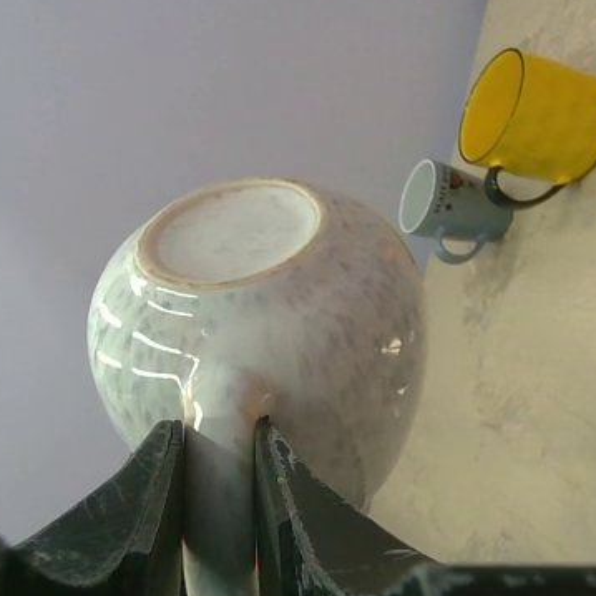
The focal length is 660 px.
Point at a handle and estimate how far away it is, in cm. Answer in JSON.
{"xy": [226, 399], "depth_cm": 13.5}
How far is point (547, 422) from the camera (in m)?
0.497
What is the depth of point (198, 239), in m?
0.174
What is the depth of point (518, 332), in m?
0.558
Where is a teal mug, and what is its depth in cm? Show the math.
Pixel: (444, 206)
Endpoints: (407, 181), (490, 241)
Apparent span = sqrt((490 - 407)^2 + (241 - 181)^2) = 102 px
Actual span ≈ 9.7 cm
Distance from the camera = focal length * actual span / apparent span = 660 * 9.7 / 102 = 62.8 cm
